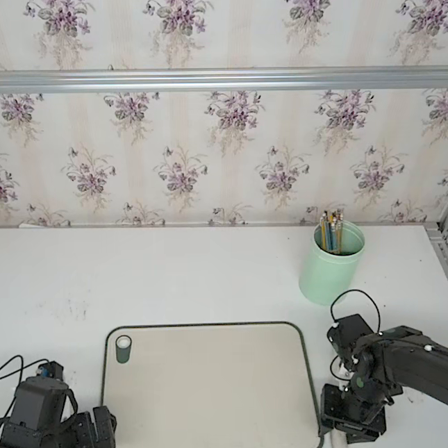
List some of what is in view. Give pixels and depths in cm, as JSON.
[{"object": "mint green pencil cup", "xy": [332, 262], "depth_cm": 98.8}, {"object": "beige green-rimmed cutting board", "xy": [201, 392], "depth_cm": 94.5}, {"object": "coloured pencils bundle", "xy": [330, 224], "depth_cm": 99.5}]
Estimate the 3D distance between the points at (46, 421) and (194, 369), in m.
0.382
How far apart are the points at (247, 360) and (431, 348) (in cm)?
41.9
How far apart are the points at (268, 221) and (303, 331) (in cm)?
33.6
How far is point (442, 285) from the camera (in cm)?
112.9
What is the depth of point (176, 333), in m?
1.031
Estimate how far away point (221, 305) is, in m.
1.107
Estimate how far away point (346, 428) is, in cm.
81.5
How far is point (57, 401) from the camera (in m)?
0.652
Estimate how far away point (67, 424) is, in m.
0.743
